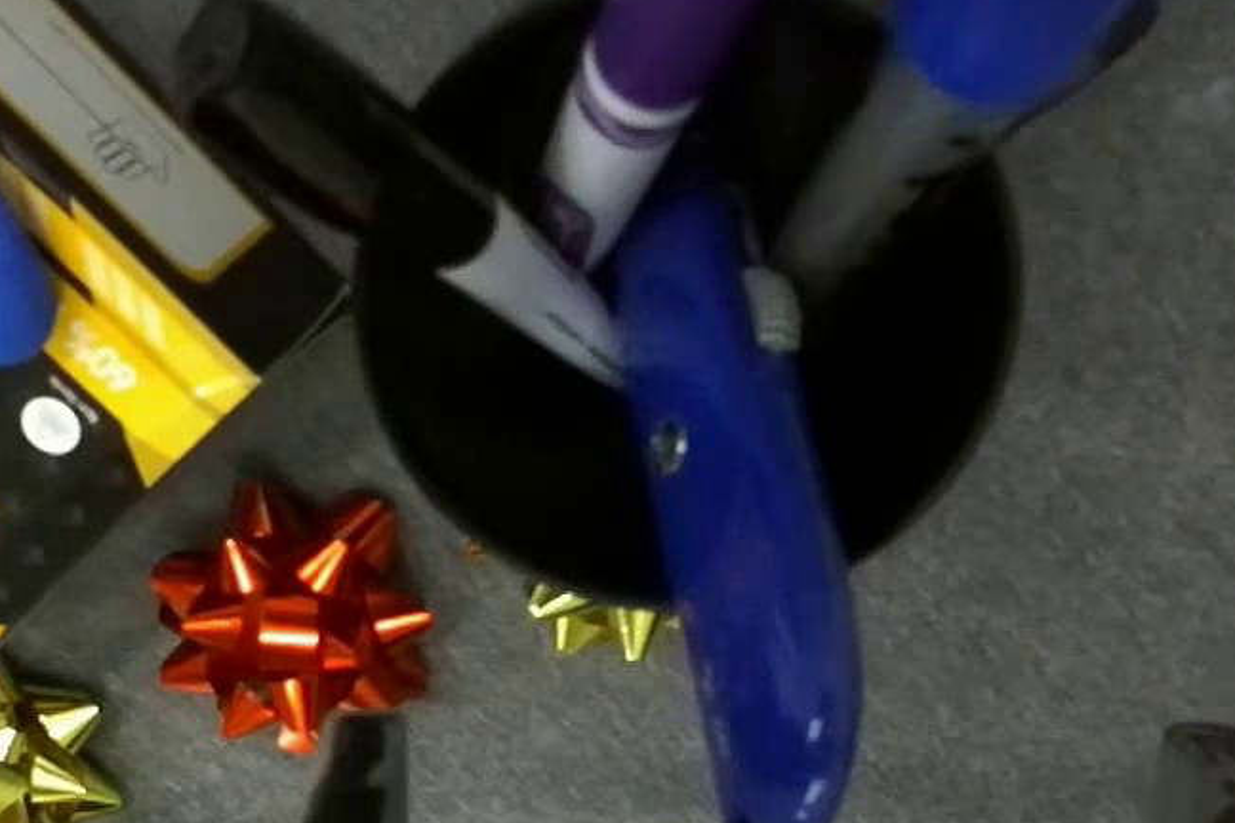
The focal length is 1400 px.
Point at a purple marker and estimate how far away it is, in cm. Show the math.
Pixel: (654, 27)
Edge pixels: (588, 40), (698, 102)
Apparent size = √((698 - 588)² + (102 - 40)²) = 126 px
Real size ≈ 1.3 cm
Depth = focal length · real size / apparent size = 1400 · 1.3 / 126 = 14.4 cm
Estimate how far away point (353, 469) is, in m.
0.311
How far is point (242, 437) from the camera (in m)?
0.310
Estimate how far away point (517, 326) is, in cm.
19.9
